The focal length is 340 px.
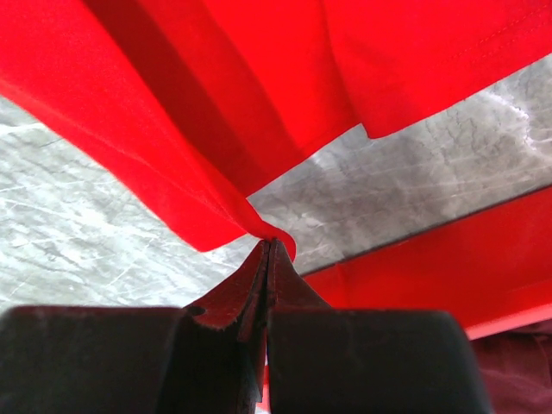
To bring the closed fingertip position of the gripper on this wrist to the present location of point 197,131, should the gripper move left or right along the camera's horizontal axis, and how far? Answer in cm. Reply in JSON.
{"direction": "left", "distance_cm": 3.2}

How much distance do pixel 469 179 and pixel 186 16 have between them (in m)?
0.175

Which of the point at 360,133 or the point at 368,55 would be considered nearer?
the point at 368,55

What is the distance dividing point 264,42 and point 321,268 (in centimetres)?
16.6

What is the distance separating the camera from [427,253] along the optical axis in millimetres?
212

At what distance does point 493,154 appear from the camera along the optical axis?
19.0 cm

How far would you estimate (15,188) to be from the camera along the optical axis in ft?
0.589

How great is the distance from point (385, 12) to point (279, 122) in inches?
2.32

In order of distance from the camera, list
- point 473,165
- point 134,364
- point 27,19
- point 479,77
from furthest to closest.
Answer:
point 473,165
point 479,77
point 27,19
point 134,364

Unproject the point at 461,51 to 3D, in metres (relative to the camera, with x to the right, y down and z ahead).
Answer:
(0.073, -0.062, 0.136)

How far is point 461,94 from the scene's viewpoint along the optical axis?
14.5cm

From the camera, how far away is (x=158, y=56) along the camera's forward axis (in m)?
0.126

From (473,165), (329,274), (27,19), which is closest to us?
(27,19)

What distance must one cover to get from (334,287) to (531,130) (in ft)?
0.477

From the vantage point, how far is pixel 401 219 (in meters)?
0.220

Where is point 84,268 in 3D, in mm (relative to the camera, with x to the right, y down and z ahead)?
(-135, 43, 229)

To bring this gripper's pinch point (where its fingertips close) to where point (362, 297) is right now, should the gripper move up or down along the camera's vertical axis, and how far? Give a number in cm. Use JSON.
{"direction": "down", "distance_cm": 3.9}

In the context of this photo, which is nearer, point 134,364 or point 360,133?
point 134,364

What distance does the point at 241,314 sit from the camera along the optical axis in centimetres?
7.3

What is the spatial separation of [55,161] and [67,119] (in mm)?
46

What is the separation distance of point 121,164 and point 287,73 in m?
0.089

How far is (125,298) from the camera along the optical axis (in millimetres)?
257

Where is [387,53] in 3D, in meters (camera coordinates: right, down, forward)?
(0.040, -0.058, 0.129)

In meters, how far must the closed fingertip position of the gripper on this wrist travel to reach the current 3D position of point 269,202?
0.055

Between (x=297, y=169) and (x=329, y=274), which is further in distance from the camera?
(x=329, y=274)

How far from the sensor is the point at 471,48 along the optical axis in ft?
0.449

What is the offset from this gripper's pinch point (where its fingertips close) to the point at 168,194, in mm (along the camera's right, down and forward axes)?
(-53, -24, 24)
